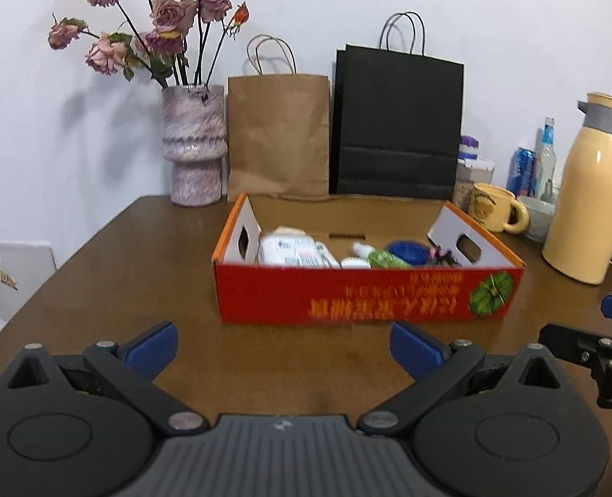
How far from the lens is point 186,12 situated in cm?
40.8

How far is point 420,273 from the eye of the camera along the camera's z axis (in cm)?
30.1

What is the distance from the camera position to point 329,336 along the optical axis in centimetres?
31.2

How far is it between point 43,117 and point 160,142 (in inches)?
14.40

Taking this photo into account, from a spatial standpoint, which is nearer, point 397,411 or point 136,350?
point 397,411

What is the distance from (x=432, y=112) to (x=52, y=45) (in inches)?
30.15

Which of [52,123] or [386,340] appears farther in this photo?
[52,123]

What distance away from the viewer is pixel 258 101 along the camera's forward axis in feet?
2.029

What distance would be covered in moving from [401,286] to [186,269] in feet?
0.877

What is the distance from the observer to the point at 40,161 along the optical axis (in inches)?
26.00

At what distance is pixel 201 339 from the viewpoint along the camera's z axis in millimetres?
297

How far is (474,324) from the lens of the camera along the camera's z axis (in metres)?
0.334

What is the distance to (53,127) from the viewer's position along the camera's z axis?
2.062 feet

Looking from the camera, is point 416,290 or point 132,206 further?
point 132,206

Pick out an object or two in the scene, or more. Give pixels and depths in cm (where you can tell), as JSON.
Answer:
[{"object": "green spray bottle", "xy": [380, 258]}, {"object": "blue lid", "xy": [409, 252], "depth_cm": 44.9}, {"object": "white packet", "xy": [291, 250], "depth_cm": 34.6}, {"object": "brown paper bag", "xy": [280, 135], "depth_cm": 63.5}, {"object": "black paper bag", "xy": [398, 127], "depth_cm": 59.7}, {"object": "red cardboard box", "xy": [369, 296], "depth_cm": 31.0}]

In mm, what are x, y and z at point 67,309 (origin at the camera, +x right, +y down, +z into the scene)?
(-272, 73, 307)

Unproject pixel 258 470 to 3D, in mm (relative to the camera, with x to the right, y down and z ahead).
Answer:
(-7, 37, 46)

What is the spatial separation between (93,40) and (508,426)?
91.0 centimetres
